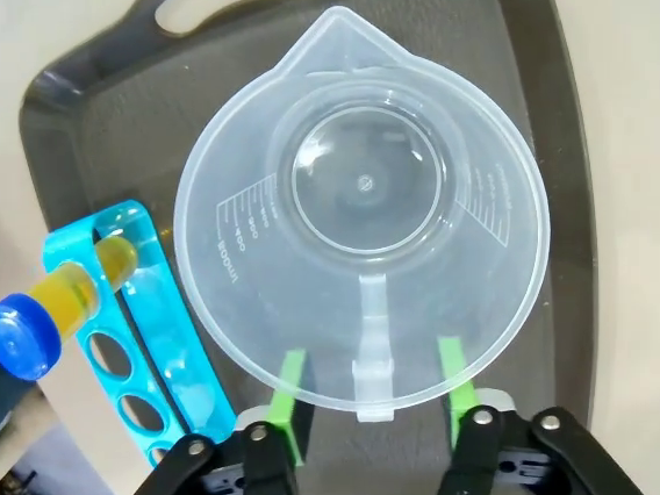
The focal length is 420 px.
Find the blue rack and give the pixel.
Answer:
(188, 364)

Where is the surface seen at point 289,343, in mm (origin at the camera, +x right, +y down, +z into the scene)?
(-12, 29, 127)

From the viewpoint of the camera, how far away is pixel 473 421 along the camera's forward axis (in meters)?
0.095

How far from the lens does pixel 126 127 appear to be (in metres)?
0.213

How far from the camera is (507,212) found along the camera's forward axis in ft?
0.380

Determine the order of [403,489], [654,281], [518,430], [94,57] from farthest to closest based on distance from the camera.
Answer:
[403,489] > [654,281] > [94,57] > [518,430]

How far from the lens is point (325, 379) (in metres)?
0.119

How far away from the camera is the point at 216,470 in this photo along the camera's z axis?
0.092 meters

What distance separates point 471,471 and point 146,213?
0.201 metres

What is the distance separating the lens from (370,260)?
0.661 feet

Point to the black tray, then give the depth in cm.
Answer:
(560,201), 19.2 cm

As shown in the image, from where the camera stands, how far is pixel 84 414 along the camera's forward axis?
0.961ft

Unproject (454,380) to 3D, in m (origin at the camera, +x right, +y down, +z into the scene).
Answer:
(0.034, 0.036, 0.107)

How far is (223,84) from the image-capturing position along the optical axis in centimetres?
20.1

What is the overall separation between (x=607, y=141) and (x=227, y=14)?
21.4cm

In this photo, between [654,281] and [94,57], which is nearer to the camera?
[94,57]

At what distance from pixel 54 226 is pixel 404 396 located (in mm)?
207

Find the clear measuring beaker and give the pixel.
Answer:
(363, 213)

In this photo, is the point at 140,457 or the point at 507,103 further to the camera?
the point at 140,457

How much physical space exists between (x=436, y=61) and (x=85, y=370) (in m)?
0.314
